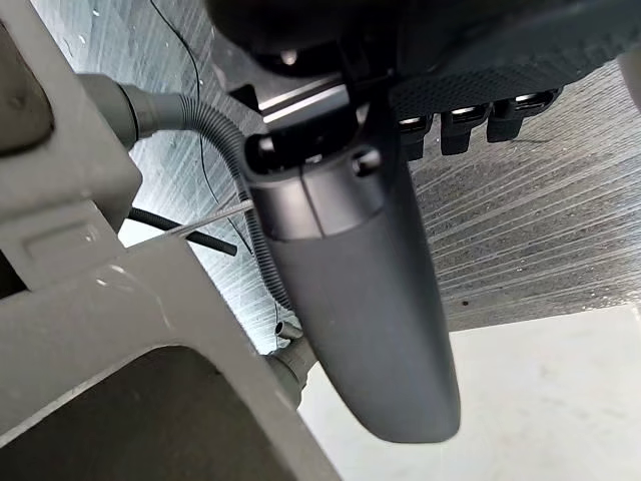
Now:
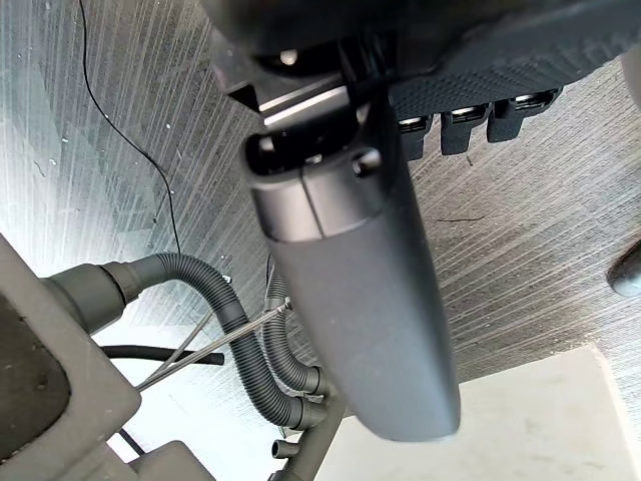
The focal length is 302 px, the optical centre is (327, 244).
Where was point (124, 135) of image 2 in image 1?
[158, 8]
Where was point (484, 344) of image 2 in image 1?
[509, 290]
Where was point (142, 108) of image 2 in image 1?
out of view
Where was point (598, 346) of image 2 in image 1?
[638, 307]
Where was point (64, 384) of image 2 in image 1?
[47, 114]
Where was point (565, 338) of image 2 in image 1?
[604, 293]
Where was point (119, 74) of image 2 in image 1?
out of view
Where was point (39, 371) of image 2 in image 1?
[18, 87]
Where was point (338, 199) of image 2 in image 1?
moved
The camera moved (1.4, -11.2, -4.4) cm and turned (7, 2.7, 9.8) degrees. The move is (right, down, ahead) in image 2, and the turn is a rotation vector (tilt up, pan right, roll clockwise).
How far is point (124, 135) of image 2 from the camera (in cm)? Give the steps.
Same point in image 1: (158, 8)
Lens distortion: small
Without the rotation = (158, 8) rotated by (-7, -2.7, -9.8) degrees = (120, 87)
Shift in y = 87 − 135 = -48 px
Pixels from centre = 87 − 244 = -157 px
Depth = (focal length × move down − pixels from centre × move ahead) / shift = (302 × (-11.2) − (-157) × (-4.4)) / (-48) = (-3382.4 − 690.8) / (-48) = -4073.2 / (-48) = 84.9 cm
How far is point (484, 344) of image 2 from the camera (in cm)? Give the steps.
Same point in image 1: (509, 290)
Lens distortion: small
Without the rotation = (509, 290) rotated by (-7, -2.7, -9.8) degrees = (502, 296)
Shift in y = 296 − 344 = -48 px
Pixels from centre = 296 − 244 = 52 px
Depth = (focal length × move down − pixels from centre × move ahead) / shift = (302 × (-11.2) − 52 × (-4.4)) / (-48) = (-3382.4 − (-228.8)) / (-48) = -3153.6 / (-48) = 65.7 cm
